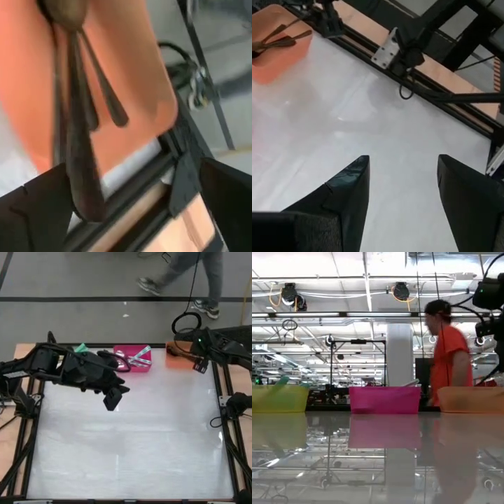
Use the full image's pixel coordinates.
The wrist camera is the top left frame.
the depth at the spot at pixel x=68, y=45?
[A] 18.8 cm
[B] 35.5 cm
A
Distance of the orange bin seen at x=123, y=48 from the lens?
[A] 21.6 cm
[B] 4.3 cm
[C] 12.6 cm
[D] 7.4 cm
A
Using depth, how far is the orange bin seen at x=123, y=48 from the spot at pixel x=68, y=45?
[A] 8.2 cm
[B] 5.4 cm
[C] 12.5 cm
[D] 3.6 cm
B
Depth of the spot at pixel x=20, y=53 from the viewer?
[A] 17.9 cm
[B] 5.8 cm
[C] 3.3 cm
[D] 10.1 cm
A
